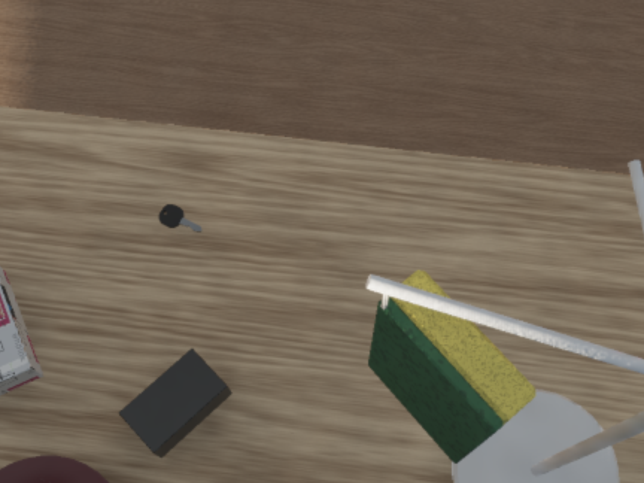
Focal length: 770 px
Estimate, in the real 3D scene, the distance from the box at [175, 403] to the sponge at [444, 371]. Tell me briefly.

14.5 inches

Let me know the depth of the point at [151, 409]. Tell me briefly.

Close to 25.0 inches.

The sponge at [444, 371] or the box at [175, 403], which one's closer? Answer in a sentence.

It looks like the sponge is nearer.

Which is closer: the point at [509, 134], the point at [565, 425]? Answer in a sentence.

The point at [565, 425] is in front.

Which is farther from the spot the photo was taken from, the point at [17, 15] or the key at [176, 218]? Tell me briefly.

The point at [17, 15].

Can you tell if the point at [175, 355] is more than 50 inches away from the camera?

No.

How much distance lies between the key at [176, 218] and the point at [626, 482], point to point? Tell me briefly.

roughly 18.4 inches

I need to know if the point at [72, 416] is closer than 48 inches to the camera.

Yes.

